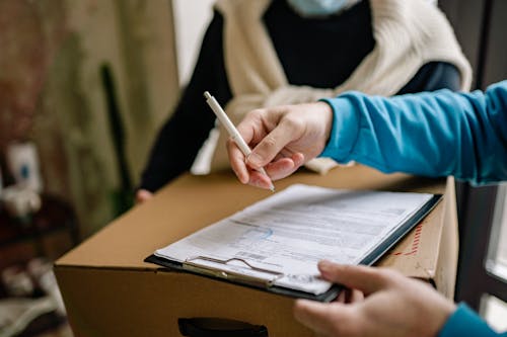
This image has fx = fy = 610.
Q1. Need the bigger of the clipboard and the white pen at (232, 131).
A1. the clipboard

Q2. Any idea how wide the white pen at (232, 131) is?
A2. about 1.1 centimeters

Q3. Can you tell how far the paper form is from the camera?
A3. about 72.9 centimeters

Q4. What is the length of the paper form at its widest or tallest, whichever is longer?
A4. about 33.8 centimeters

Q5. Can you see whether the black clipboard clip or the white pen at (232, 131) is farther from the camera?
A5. the white pen

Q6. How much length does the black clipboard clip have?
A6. about 10.9 centimeters

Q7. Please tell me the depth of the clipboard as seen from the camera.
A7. about 63.5 centimeters

